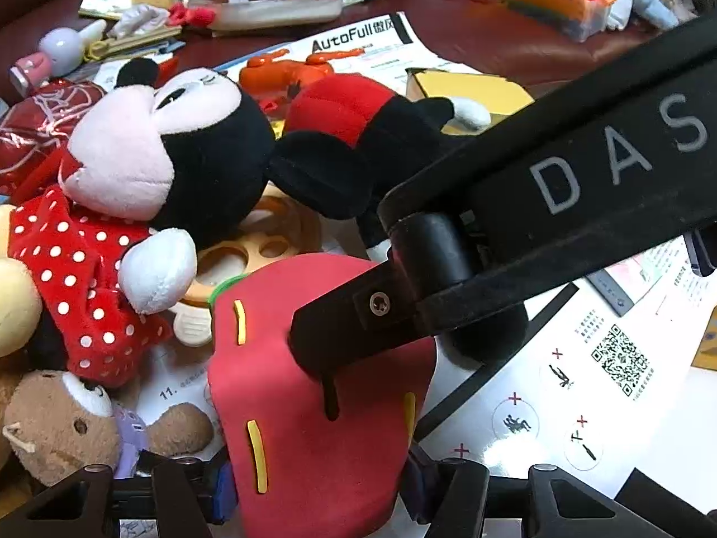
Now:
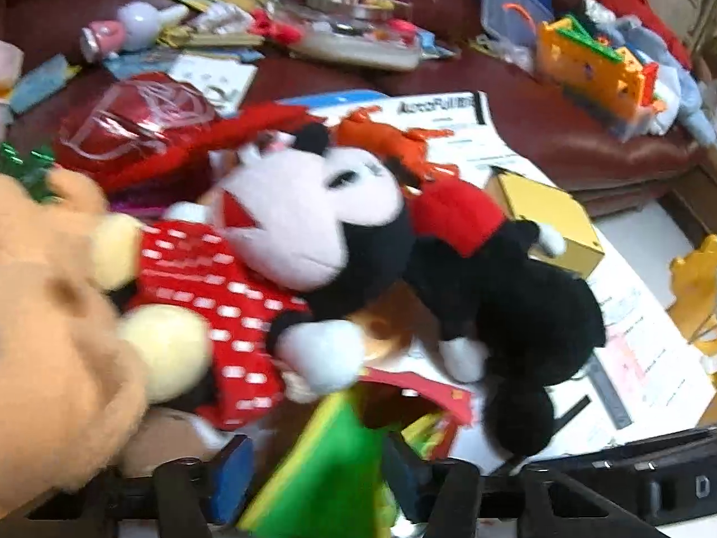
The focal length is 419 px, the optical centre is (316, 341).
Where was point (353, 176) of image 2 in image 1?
[183, 92]
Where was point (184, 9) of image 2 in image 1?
[102, 23]
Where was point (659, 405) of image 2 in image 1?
[665, 282]
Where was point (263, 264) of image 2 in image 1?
[97, 200]
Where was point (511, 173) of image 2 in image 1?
[430, 70]
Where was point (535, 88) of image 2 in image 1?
[475, 8]
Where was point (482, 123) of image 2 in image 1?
[408, 42]
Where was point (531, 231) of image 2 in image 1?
[443, 108]
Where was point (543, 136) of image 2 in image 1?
[490, 48]
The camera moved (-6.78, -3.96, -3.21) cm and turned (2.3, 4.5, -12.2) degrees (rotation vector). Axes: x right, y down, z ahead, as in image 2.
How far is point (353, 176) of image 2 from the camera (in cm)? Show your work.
In image 1: (183, 92)
Lens distortion: too large to triangulate
Depth ≈ 19.5 cm
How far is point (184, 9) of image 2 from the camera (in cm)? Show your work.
In image 1: (102, 23)
Lens distortion: too large to triangulate
Depth ≈ 58.4 cm
